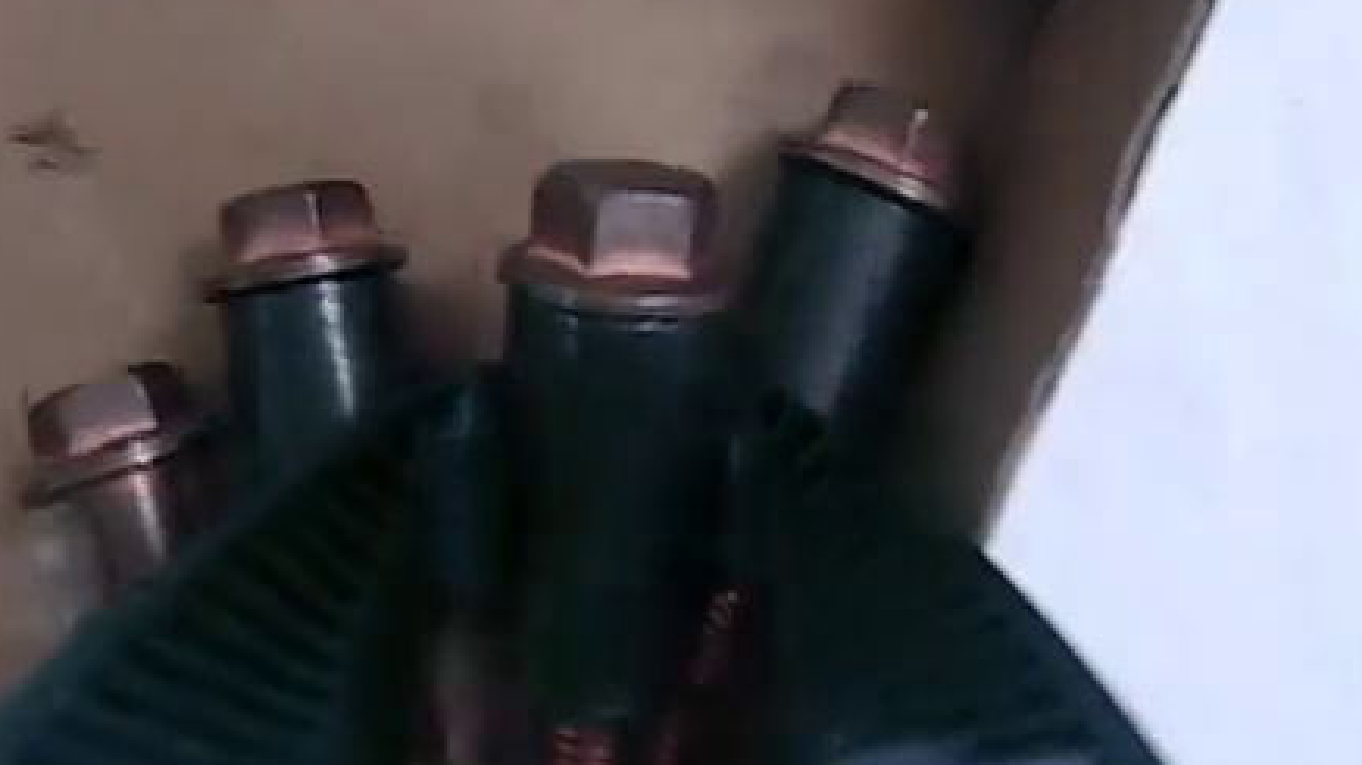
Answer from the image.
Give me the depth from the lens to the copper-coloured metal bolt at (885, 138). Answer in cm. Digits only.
13.8
